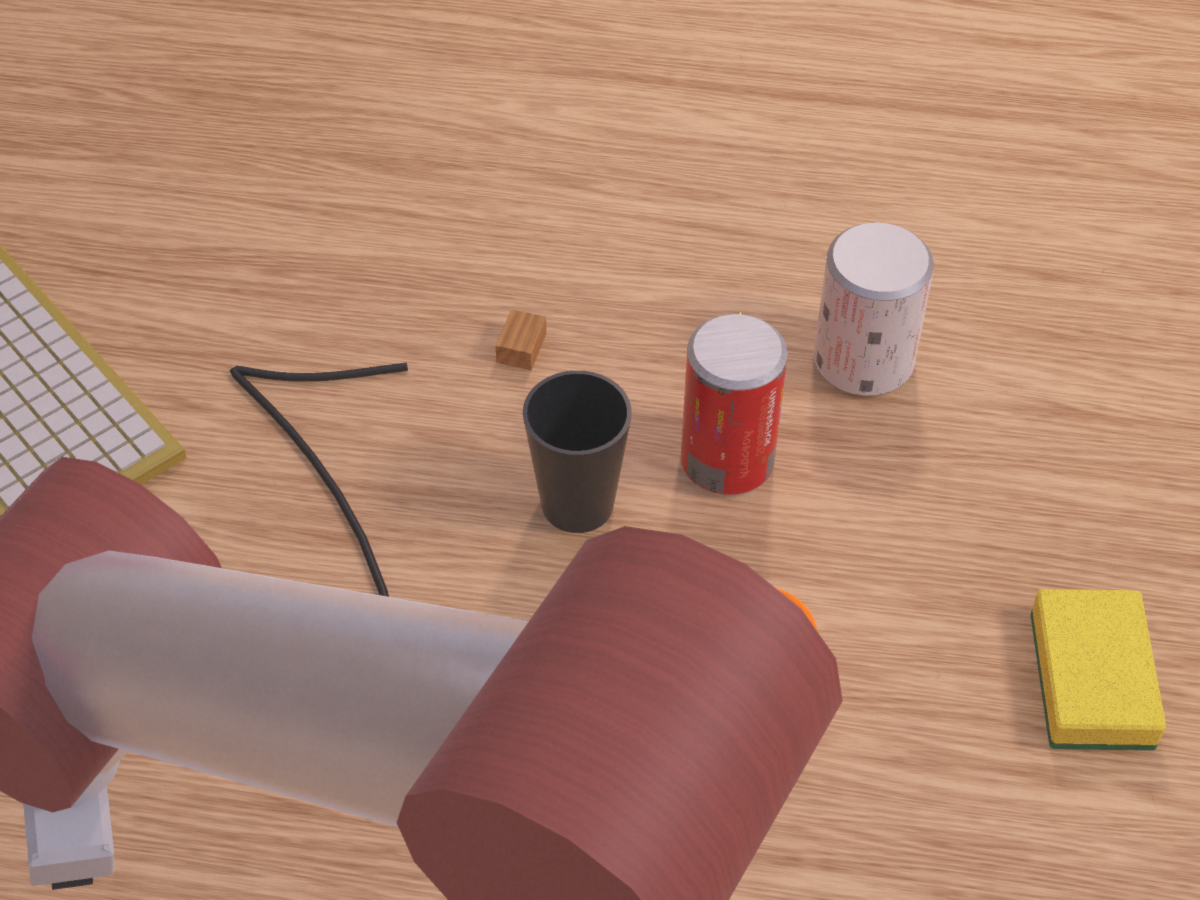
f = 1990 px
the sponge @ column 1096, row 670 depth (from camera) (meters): 1.27
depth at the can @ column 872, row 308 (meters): 1.37
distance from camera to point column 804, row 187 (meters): 1.58
